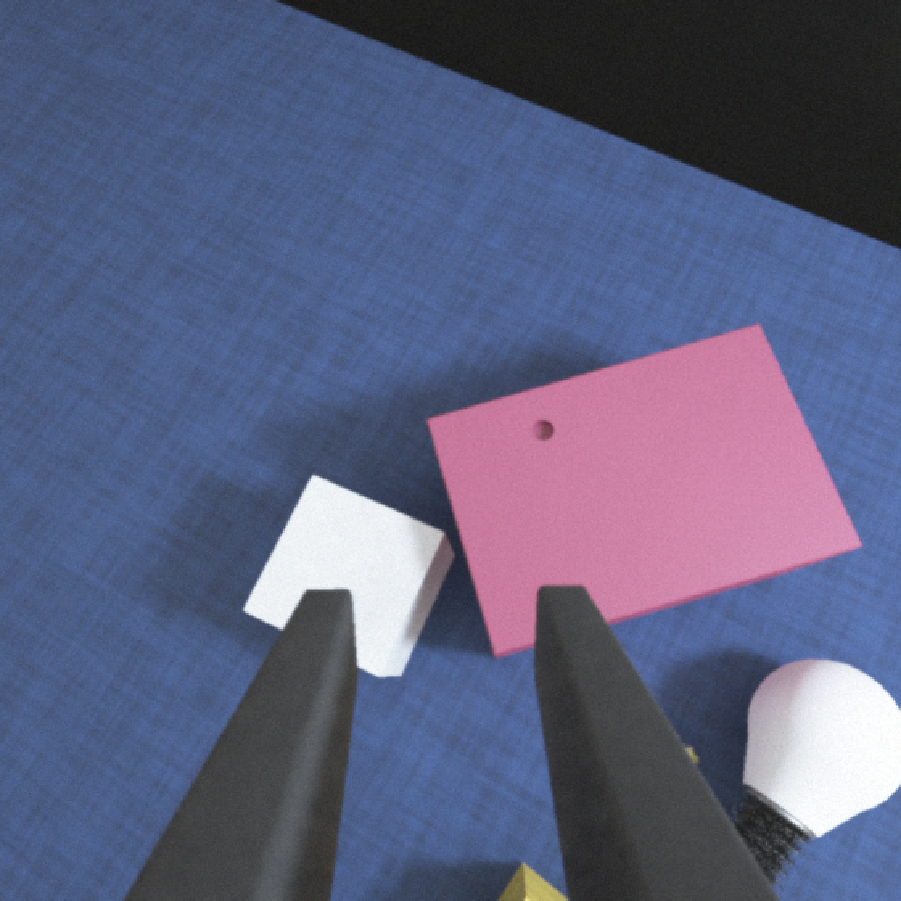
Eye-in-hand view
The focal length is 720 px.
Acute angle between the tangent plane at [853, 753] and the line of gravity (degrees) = 79
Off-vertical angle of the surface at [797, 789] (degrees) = 63
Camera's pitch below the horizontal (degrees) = 72
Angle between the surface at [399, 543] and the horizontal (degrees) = 0
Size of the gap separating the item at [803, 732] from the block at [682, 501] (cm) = 3
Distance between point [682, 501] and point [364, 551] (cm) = 11
